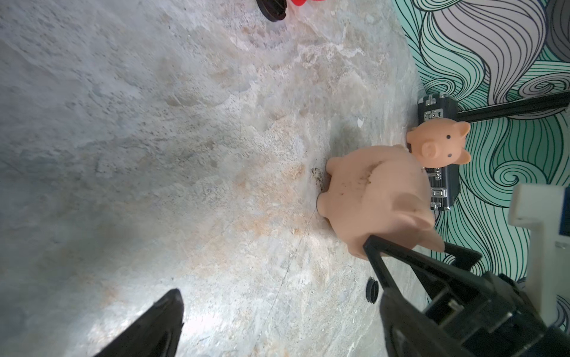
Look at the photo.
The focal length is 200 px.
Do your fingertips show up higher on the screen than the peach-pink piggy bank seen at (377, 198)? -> No.
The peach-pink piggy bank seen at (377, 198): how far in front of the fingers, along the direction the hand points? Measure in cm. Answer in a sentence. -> Ignoring sideways offset, the peach-pink piggy bank seen at (377, 198) is ahead of the fingertips along the approach axis by 10.1 cm.
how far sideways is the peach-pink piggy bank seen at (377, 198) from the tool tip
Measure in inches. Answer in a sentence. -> The arm's lateral step to align the jaws with the peach-pink piggy bank seen at (377, 198) is 3.6 in right.
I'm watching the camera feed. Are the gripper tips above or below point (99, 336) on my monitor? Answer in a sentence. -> In the picture, the gripper tips are above point (99, 336).
